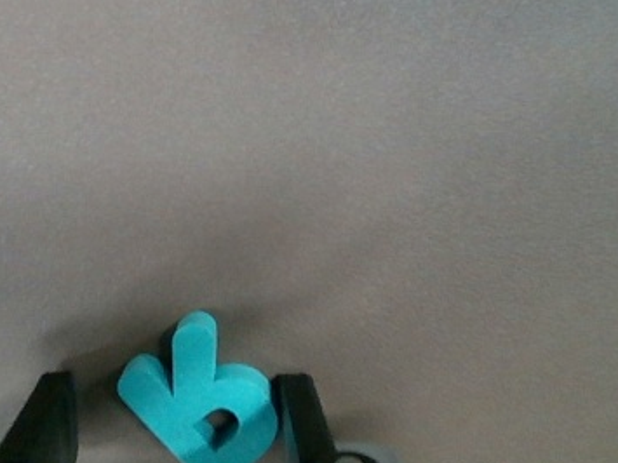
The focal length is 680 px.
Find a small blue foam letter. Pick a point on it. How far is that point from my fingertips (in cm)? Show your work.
Where the fingertips would meet: pixel (175, 401), depth ≈ 16.4 cm
Small blue foam letter: pixel (178, 409), depth ≈ 15.0 cm
Ahead = object depth - fingertip depth = 15.0 - 16.4 = -1.4 cm
Right of the fingertips ≈ 0.2 cm
Down from the fingertips ≈ -0.3 cm
Straight-line distance = √(ahead² + right² + down²) = √((-1.4)² + 0.2² + (-0.3)²) = 1.4 cm
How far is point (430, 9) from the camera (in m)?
0.14
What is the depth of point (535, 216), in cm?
14.6
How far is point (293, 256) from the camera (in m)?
0.15
